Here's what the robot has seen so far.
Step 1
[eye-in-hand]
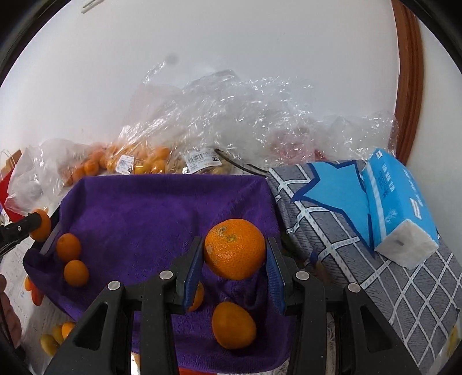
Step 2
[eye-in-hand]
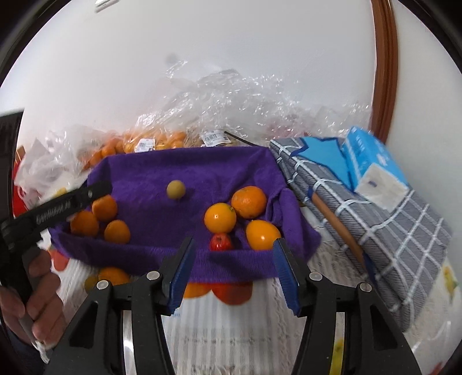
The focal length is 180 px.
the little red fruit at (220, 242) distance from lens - 16.7 centimeters
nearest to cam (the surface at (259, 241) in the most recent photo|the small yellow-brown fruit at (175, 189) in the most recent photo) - the surface at (259, 241) in the most recent photo
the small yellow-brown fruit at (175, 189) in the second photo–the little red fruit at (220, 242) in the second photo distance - 10.4 centimeters
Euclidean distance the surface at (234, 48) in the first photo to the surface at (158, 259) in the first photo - 37.5 centimeters
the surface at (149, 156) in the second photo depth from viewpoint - 29.7 centimeters
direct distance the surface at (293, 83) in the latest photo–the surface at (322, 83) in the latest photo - 8.5 centimeters
